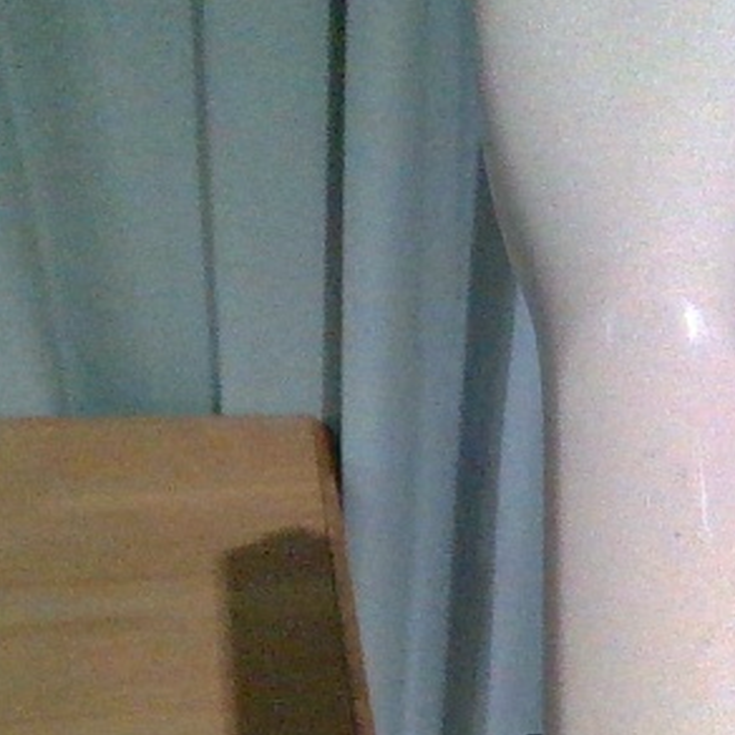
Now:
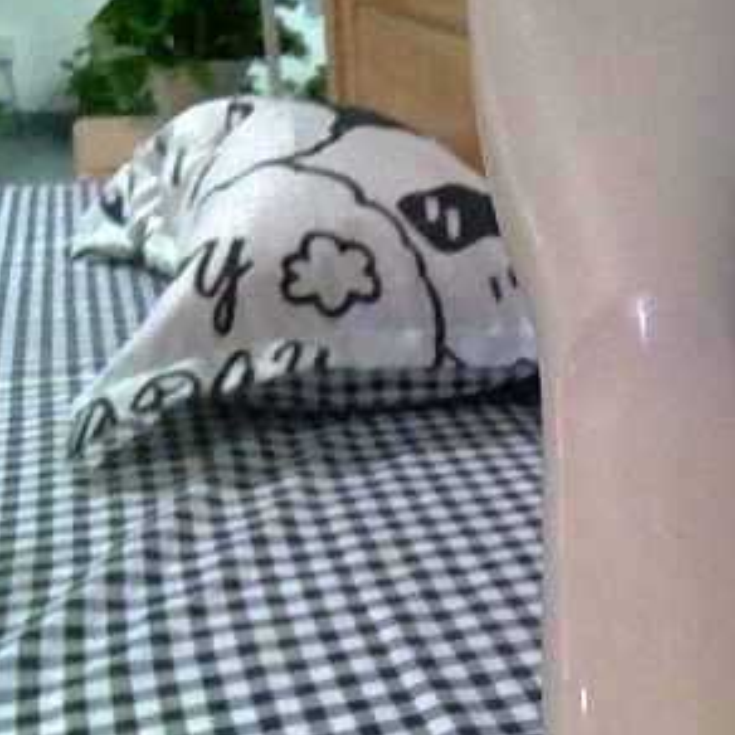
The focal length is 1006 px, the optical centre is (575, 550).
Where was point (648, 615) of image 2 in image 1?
moved
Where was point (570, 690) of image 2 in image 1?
moved
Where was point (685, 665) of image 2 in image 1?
moved
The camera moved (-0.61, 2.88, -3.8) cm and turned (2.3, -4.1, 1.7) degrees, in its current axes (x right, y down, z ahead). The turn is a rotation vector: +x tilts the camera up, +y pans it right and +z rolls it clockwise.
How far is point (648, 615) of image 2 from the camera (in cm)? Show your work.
Match in image 1: it moved, so can't triangulate
Depth by eye ≈ 8.5 cm
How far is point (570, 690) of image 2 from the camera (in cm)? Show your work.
Match in image 1: it moved, so can't triangulate
Depth by eye ≈ 8.4 cm
